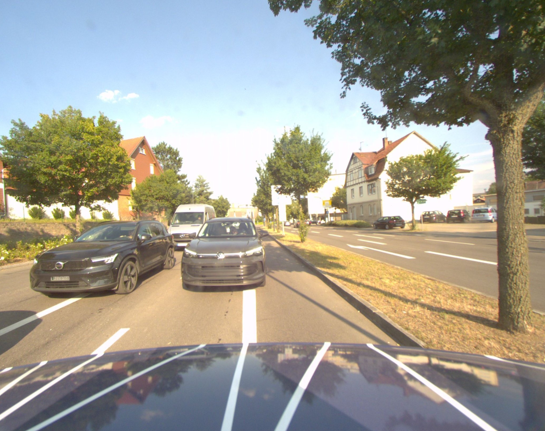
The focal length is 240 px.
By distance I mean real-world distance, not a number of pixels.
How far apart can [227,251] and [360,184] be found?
1526 inches

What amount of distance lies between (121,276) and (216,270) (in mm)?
2039

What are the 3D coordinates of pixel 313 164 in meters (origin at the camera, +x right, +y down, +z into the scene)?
(1.88, -2.43, 11.93)

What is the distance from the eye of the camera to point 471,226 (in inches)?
981

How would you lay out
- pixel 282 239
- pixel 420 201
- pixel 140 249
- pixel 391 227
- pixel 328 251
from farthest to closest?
1. pixel 391 227
2. pixel 420 201
3. pixel 282 239
4. pixel 328 251
5. pixel 140 249

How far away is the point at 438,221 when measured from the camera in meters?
31.0

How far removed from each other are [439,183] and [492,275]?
16.5 meters

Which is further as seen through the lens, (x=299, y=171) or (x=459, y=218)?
(x=459, y=218)

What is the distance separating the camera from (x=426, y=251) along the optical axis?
38.1 ft

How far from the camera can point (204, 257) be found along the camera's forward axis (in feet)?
15.3

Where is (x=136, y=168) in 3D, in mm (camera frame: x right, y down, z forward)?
(-19967, -6865, 33378)

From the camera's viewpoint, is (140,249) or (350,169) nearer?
(140,249)

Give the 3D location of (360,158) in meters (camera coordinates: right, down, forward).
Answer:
(13.38, -8.89, 39.83)

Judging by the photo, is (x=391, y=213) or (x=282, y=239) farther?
(x=391, y=213)

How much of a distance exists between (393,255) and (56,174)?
55.1 ft

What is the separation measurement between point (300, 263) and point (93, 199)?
1647cm

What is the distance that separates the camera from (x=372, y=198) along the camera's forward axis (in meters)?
36.9

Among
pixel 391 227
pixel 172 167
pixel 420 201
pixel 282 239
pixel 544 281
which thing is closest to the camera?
pixel 544 281

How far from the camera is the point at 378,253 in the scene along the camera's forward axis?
35.7ft

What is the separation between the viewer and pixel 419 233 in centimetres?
2178

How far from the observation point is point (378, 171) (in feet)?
118

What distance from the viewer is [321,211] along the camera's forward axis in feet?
251

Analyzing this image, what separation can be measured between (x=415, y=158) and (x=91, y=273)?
2492 cm
